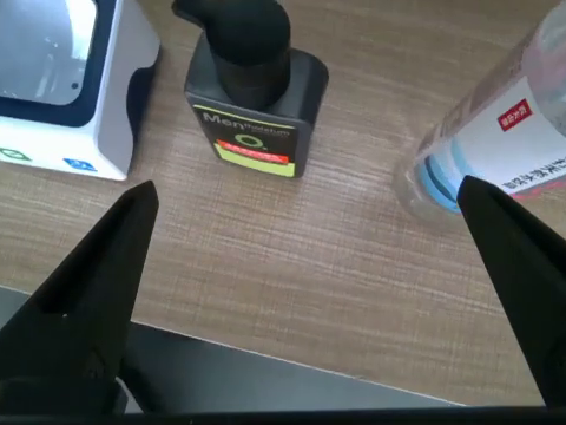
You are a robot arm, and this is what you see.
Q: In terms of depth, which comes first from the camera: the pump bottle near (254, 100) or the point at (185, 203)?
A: The pump bottle near (254, 100) is closer.
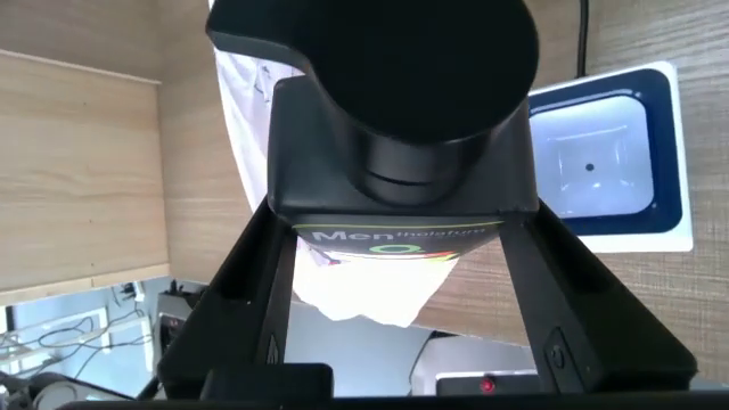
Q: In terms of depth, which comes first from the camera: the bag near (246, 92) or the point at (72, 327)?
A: The bag near (246, 92) is closer.
